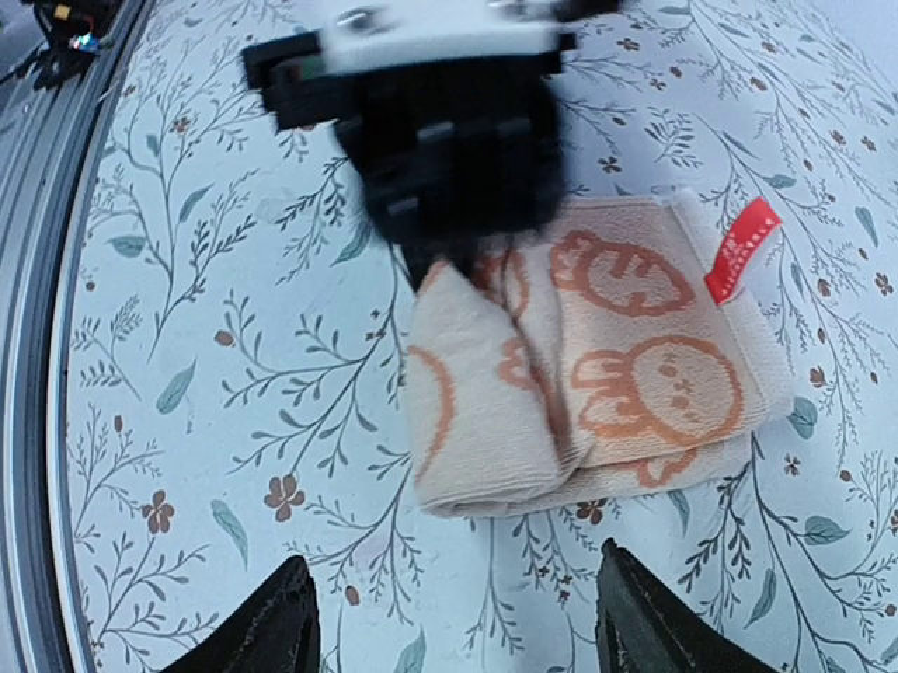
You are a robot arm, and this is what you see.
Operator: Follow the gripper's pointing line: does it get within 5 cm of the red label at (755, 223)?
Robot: nope
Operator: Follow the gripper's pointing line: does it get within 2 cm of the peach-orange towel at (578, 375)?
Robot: nope
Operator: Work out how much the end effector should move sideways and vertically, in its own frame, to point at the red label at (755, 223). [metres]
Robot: 0.110 m to the right; 0.061 m up
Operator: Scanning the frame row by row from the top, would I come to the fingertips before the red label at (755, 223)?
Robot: nope
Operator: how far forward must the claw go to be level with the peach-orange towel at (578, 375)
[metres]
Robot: 0.089 m
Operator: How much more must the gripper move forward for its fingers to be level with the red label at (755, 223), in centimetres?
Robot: 8.7 cm
